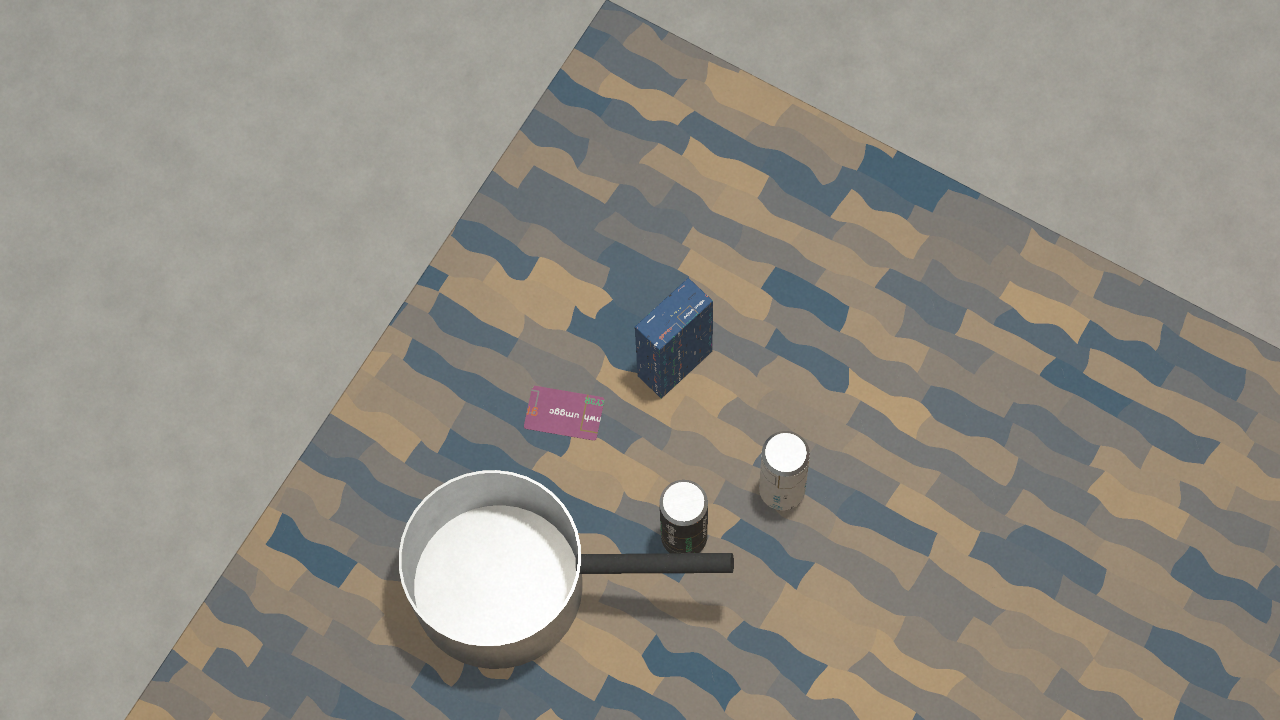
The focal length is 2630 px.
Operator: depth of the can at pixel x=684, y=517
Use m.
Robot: Depth: 2.87 m.
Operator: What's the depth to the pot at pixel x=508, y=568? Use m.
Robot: About 2.99 m.
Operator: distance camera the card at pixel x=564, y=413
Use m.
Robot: Looks like 3.05 m.
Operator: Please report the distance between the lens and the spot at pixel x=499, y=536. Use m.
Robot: Somewhere near 3.00 m.
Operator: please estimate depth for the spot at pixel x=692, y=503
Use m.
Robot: Approximately 2.87 m.
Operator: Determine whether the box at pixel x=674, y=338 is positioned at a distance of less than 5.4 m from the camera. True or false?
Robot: true
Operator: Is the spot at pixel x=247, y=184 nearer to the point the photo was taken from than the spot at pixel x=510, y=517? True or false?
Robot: false
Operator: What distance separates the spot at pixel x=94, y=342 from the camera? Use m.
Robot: It's 3.91 m away.
